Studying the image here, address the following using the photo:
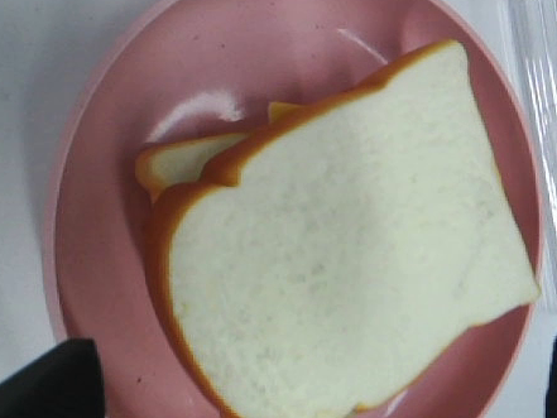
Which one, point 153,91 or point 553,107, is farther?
point 553,107

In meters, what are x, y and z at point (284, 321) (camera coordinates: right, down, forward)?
(0.002, 0.035, 0.194)

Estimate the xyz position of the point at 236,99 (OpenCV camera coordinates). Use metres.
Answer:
(-0.015, -0.041, 0.235)

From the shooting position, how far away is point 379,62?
26.0cm

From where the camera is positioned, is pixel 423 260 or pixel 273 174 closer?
pixel 273 174

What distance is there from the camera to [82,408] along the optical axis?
0.370 feet

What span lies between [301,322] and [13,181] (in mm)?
103

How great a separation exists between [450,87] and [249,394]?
121 millimetres

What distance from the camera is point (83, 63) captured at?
0.216 m

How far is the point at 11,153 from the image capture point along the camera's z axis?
8.20 inches

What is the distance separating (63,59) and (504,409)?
261mm

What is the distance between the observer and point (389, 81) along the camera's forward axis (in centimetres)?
20.4

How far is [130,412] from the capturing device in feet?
0.698

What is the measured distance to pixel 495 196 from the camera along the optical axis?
0.730 feet

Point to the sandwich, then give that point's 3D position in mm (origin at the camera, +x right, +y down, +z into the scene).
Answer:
(340, 272), at (20, 20, 200)

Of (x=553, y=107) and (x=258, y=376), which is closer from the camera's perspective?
(x=258, y=376)

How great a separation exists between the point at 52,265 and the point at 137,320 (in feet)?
0.137

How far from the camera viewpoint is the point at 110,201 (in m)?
0.215
